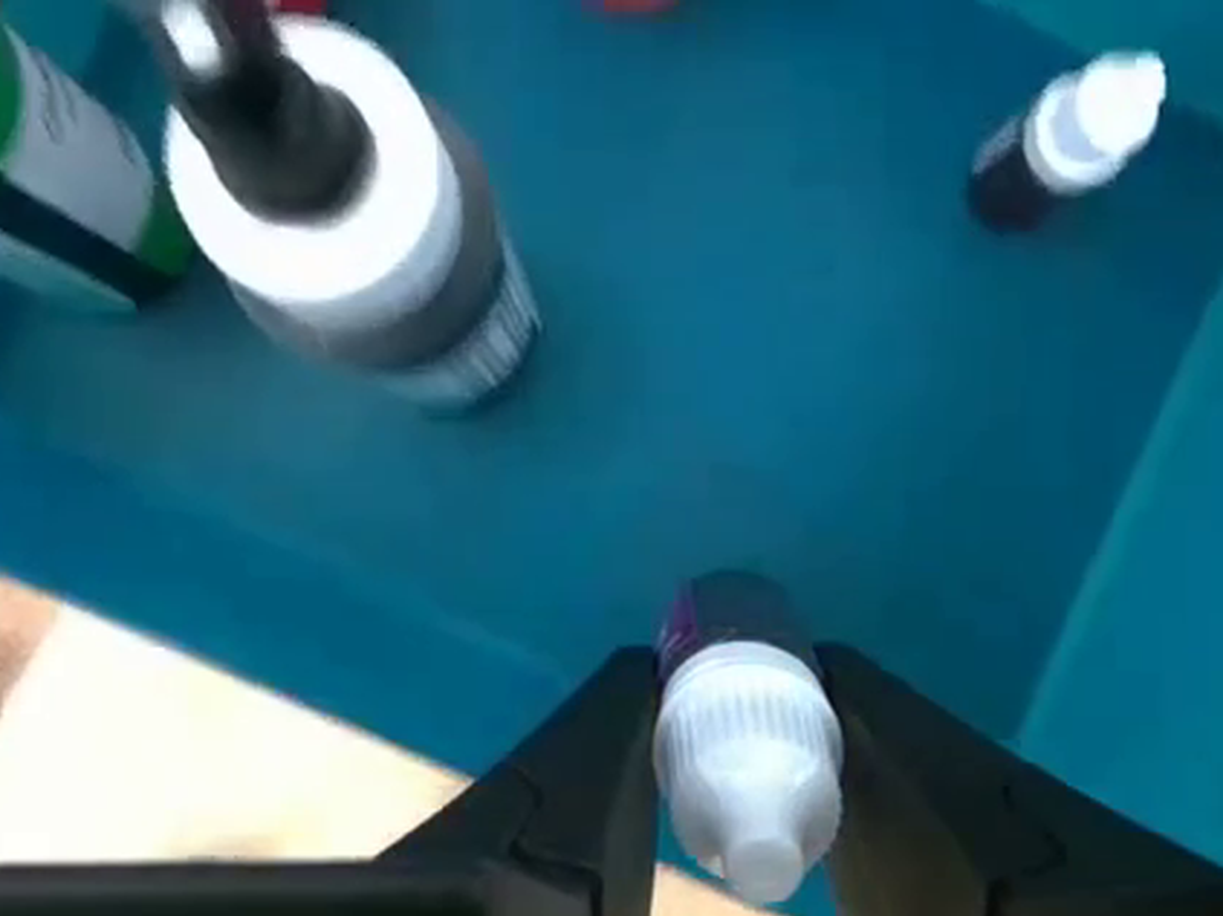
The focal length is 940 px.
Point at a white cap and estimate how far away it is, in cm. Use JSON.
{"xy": [1097, 111], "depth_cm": 16.6}
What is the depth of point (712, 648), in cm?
9.2
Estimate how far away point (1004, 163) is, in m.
0.187
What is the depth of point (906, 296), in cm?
20.2
